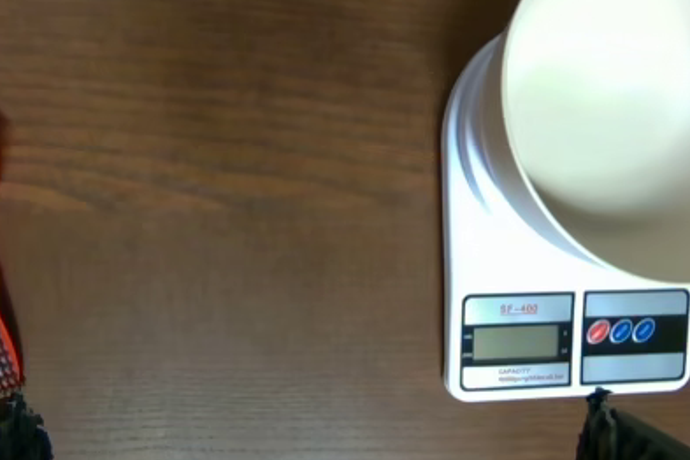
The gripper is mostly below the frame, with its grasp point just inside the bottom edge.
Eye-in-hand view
teleop check: sideways distance from claw to the red button at 601,327?
=> 6.5in to the right
remaining fingertip advance to the white scale at 566,327?
=> Around 7.8in
how far is the red button at 601,327 in front of gripper along the direction its pointing
=> Around 7.9in
Lateral shift needed to align the end effector with the white scale at 566,327?
=> 5.6in to the right
